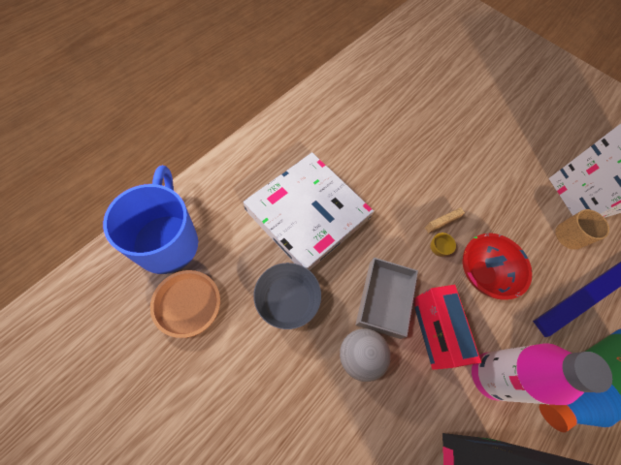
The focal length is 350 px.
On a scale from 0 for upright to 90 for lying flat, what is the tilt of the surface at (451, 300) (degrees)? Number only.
90
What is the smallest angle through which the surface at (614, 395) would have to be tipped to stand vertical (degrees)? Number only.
86
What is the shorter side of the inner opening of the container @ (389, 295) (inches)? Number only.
2
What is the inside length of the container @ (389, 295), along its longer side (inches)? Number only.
3
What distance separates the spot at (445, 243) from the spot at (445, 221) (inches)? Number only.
1
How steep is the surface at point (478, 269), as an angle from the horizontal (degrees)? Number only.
2
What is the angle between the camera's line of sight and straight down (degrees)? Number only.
24
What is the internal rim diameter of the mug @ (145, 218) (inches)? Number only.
3
